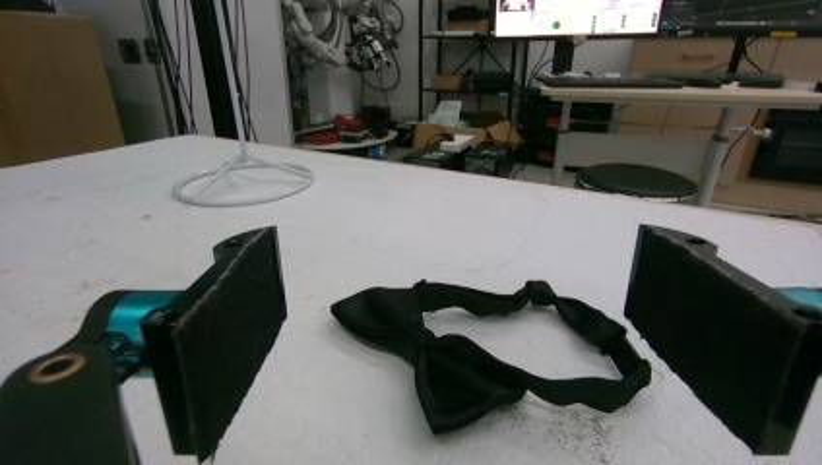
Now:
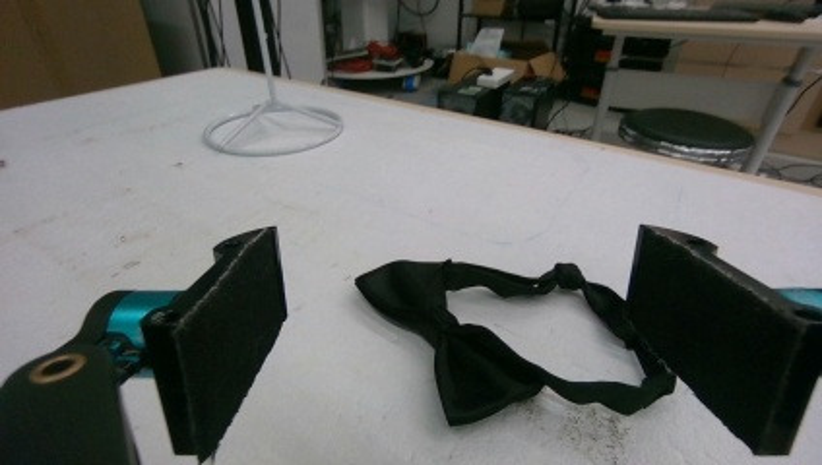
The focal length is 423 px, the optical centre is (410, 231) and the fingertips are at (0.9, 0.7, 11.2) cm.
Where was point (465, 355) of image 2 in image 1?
[444, 366]
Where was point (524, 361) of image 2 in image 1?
[504, 365]
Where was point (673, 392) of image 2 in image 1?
[649, 386]
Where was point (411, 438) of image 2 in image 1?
[395, 453]
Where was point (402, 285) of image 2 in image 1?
[378, 308]
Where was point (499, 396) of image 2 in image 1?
[482, 400]
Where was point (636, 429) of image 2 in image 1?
[620, 426]
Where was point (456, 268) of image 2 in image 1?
[431, 287]
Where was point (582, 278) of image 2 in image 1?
[553, 293]
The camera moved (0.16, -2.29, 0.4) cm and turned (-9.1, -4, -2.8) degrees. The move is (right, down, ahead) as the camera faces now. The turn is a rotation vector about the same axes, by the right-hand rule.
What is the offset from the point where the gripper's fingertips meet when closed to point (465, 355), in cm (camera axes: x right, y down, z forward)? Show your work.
Same point in image 1: (444, 366)
Lens distortion: small
Corrected for the turn = (444, 366) rotated by (9.1, 4, 2.8) degrees = (467, 298)
Parallax in y = 298 - 355 = -57 px
Pixels from centre = 298 - 231 = 67 px
Depth = (focal length * move down - pixels from centre * move ahead) / parallax = (423 * (-2.29) - 67 * 0.4) / (-57) = (-968.67 - 26.8) / (-57) = -995.47 / (-57) = 17.5 cm
Right of the camera = (x - centre x) * depth / focal length = (465 - 410) * 17.5 / 423 = 2.3 cm
Down from the camera = (y - centre y) * depth / focal length = (355 - 231) * 17.5 / 423 = 5.1 cm
From the fingertips = (right, down, depth) - fingertips = (2.3, 5.1, 17.5) - (0.9, 0.7, 11.2) = (1.4, 4.4, 6.3) cm
Would closing now pinch that exact spot? no
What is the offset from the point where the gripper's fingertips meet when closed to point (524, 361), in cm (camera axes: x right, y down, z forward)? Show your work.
Same point in image 1: (504, 365)
Lens distortion: small
Corrected for the turn = (504, 365) rotated by (9.1, 4, 2.8) degrees = (526, 301)
Parallax in y = 301 - 361 = -60 px
Pixels from centre = 301 - 231 = 70 px
Depth = (focal length * move down - pixels from centre * move ahead) / parallax = (423 * (-2.29) - 70 * 0.4) / (-60) = (-968.67 - 28) / (-60) = -996.67 / (-60) = 16.6 cm
Right of the camera = (x - centre x) * depth / focal length = (524 - 410) * 16.6 / 423 = 4.5 cm
Down from the camera = (y - centre y) * depth / focal length = (361 - 231) * 16.6 / 423 = 5.1 cm
From the fingertips = (right, down, depth) - fingertips = (4.5, 5.1, 16.6) - (0.9, 0.7, 11.2) = (3.6, 4.4, 5.4) cm
Would closing now pinch that exact spot? no
